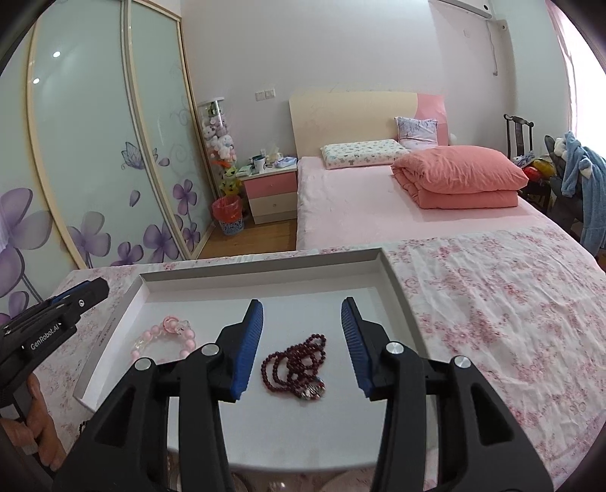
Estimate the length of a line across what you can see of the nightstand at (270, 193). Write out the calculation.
Actual span ~ 46.1 cm
Opposite edges: (267, 168), (275, 221)
Apparent span = sqrt((275 - 267)**2 + (221 - 168)**2) = 54 px
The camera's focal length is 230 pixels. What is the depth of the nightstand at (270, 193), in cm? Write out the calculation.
Distance = focal length * actual span / apparent span = 230 * 46.1 / 54 = 196.4 cm
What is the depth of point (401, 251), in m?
0.294
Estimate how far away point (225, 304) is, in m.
0.256
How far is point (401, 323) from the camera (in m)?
0.188
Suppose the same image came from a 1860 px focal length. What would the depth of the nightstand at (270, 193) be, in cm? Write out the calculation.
Distance = focal length * actual span / apparent span = 1860 * 46.1 / 54 = 1587.9 cm
